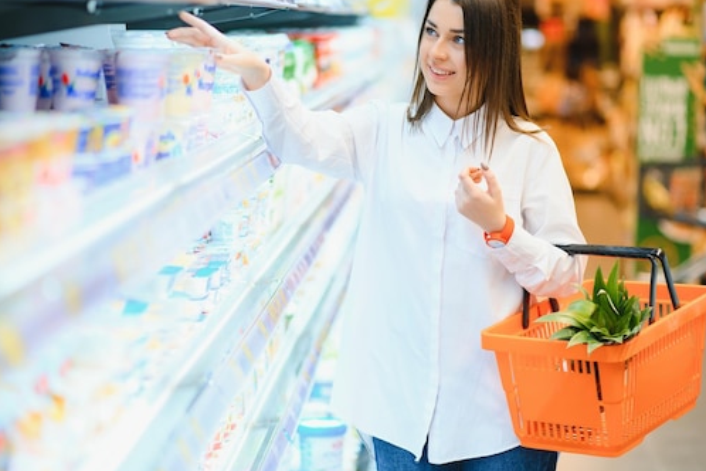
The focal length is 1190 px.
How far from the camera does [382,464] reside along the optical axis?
2.56 m

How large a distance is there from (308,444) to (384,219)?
1.20 m

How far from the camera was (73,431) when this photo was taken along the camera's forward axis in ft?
4.99

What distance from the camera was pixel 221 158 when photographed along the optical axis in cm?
203

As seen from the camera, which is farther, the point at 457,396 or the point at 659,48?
the point at 659,48

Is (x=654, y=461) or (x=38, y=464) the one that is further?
(x=654, y=461)

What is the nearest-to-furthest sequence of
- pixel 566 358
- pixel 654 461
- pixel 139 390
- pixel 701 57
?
pixel 139 390, pixel 566 358, pixel 654 461, pixel 701 57

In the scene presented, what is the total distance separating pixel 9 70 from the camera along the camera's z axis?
1.46 m

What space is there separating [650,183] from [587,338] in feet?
19.7

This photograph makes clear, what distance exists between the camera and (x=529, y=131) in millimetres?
2449

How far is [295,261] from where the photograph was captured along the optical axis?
2.90 meters

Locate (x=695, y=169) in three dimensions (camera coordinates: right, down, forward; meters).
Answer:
(2.23, -0.43, 7.73)

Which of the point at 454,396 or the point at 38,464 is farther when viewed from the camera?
the point at 454,396

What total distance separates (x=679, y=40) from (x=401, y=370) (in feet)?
21.4

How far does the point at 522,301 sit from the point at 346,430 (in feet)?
4.33

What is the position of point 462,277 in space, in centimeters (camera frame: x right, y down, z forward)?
(22, 9, 242)

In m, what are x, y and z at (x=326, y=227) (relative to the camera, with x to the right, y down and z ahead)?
(-0.08, -0.02, 3.60)

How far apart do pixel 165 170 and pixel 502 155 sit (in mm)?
898

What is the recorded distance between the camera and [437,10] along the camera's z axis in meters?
2.37

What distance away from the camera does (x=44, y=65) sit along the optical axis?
155 centimetres

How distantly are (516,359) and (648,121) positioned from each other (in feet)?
21.3

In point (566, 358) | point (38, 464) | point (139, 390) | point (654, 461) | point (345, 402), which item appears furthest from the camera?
point (654, 461)

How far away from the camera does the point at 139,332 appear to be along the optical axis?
69.1 inches
